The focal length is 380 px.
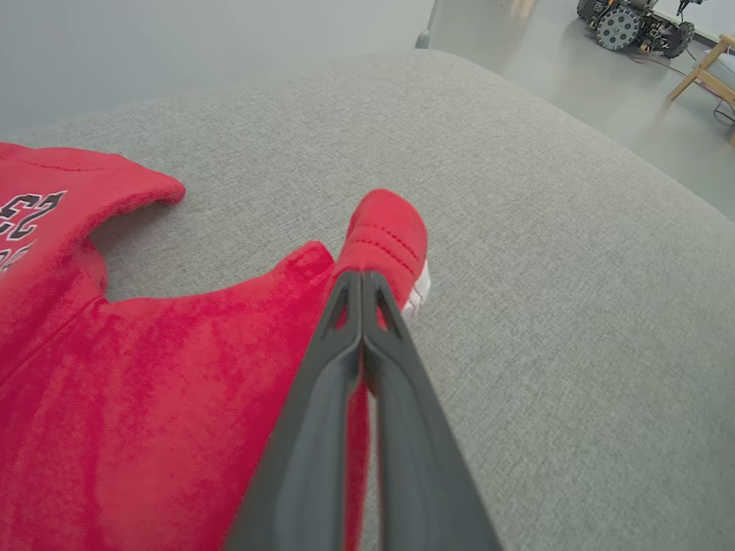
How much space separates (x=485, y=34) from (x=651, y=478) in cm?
230.6

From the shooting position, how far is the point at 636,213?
0.320 m

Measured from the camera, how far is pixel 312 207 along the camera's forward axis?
228 mm

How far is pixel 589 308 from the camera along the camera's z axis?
0.233 metres

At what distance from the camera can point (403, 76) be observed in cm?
39.9

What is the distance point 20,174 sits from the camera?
7.72 inches

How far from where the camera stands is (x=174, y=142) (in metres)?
0.244

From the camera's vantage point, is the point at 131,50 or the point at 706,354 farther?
the point at 131,50

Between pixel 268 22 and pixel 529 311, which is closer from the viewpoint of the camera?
pixel 529 311

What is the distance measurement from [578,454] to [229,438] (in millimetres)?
154

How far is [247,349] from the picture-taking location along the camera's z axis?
15.3 centimetres

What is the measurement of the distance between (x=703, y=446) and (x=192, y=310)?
27.3 cm

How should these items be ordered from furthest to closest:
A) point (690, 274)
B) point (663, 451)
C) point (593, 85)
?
point (593, 85)
point (690, 274)
point (663, 451)

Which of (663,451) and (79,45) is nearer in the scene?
(663,451)

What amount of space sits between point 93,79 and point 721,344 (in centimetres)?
71.6

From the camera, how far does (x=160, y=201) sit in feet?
0.657

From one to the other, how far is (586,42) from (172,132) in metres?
2.670

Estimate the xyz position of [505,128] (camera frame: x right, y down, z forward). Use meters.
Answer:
(0.132, -0.141, 0.359)

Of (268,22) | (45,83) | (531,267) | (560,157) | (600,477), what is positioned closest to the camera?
(600,477)

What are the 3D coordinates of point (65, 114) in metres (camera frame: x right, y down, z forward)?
(-0.409, -0.219, 0.473)

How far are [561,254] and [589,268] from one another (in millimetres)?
21

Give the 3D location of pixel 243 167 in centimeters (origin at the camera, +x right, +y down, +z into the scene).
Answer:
(-8.0, -7.1, 23.8)

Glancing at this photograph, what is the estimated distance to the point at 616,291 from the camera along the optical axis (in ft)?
0.821
